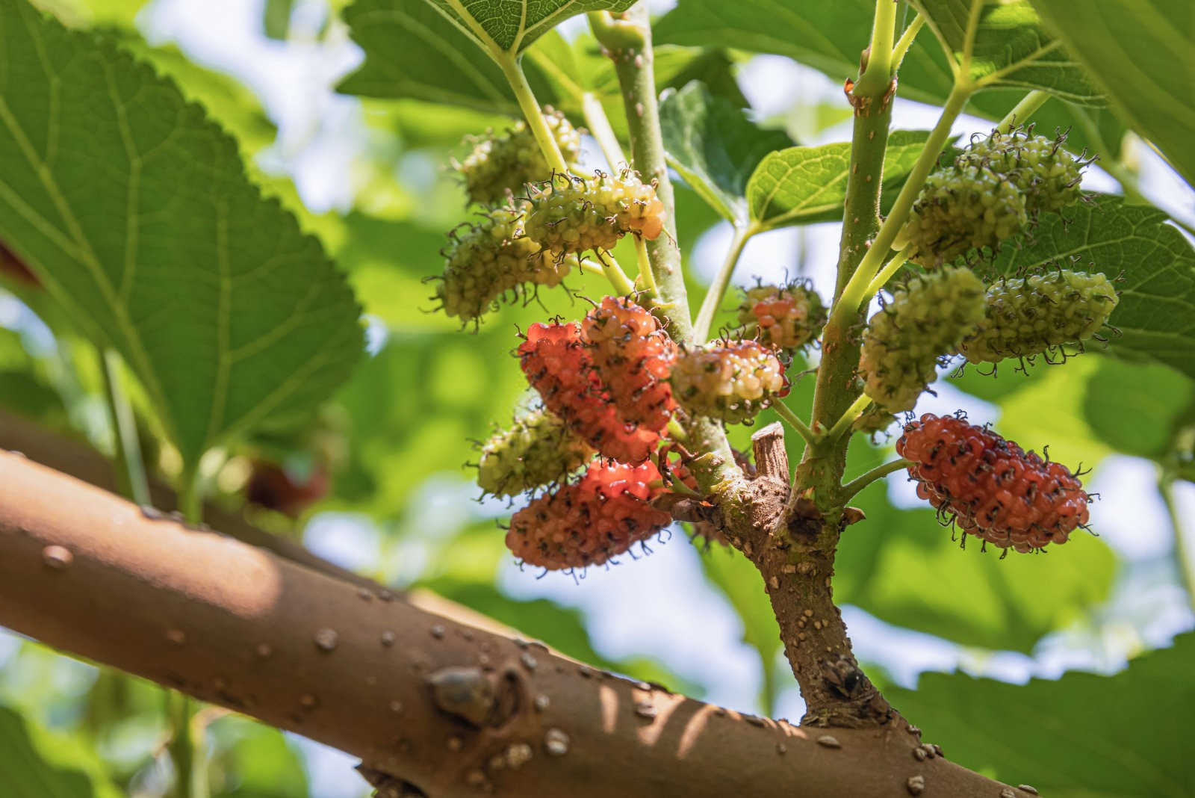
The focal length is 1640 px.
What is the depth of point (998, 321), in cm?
20.2
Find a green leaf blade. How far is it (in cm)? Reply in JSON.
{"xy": [818, 181], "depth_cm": 25.3}
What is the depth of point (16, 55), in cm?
26.6
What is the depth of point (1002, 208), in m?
0.197
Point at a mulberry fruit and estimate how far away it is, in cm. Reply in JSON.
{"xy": [992, 485], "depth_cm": 20.7}
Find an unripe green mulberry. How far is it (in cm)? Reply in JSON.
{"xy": [1040, 314], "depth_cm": 20.1}
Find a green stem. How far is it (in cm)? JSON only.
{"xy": [900, 209], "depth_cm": 19.9}
